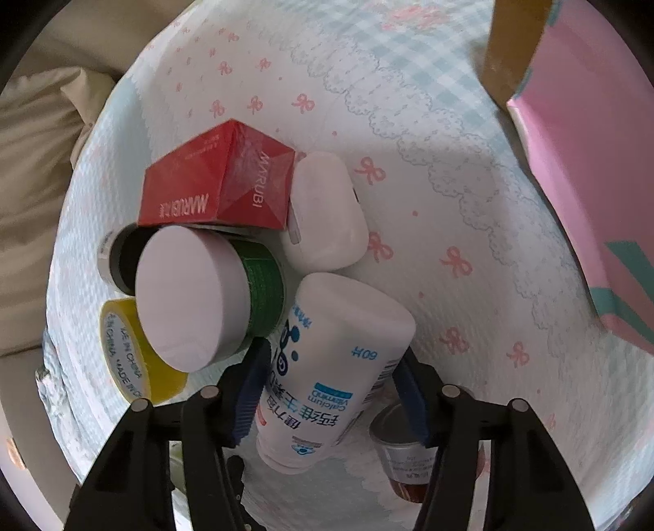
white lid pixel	column 204, row 302
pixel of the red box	column 221, row 184
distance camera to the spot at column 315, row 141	12.8 centimetres
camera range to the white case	11.9 centimetres
